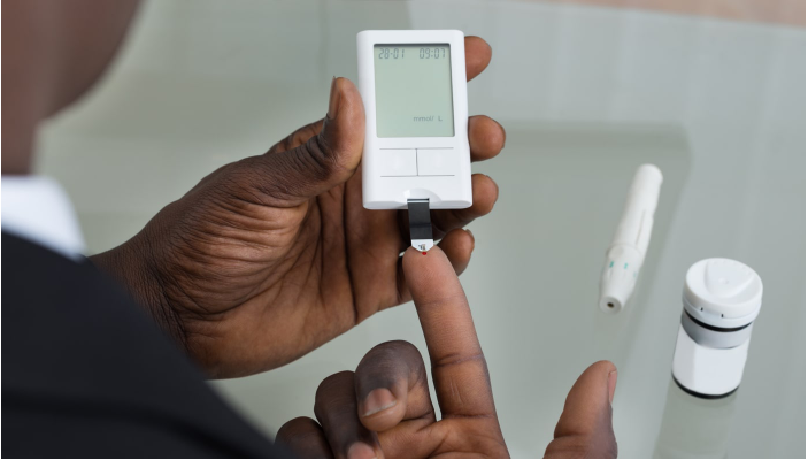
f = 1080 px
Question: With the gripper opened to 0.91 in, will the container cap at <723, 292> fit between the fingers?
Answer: no

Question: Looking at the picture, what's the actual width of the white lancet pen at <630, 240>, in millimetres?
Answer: Approximately 19 mm.

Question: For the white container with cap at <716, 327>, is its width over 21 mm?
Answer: yes

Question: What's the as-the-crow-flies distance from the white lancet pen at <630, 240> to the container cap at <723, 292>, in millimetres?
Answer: ~93 mm

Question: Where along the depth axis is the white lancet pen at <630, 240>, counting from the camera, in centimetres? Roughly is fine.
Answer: Roughly 62 cm.

